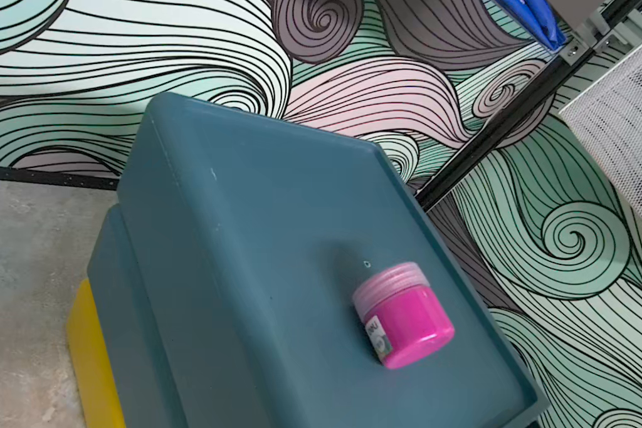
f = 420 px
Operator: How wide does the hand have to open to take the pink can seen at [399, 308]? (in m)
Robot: 0.035 m
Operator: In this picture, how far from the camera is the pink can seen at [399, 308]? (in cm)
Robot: 19.2 cm
